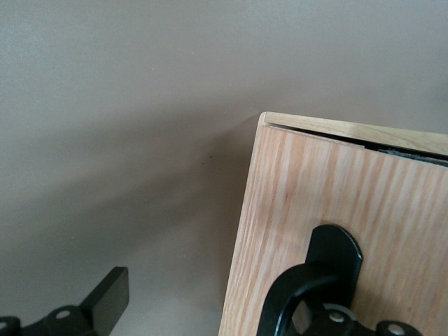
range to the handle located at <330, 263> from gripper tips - 10.1 cm.
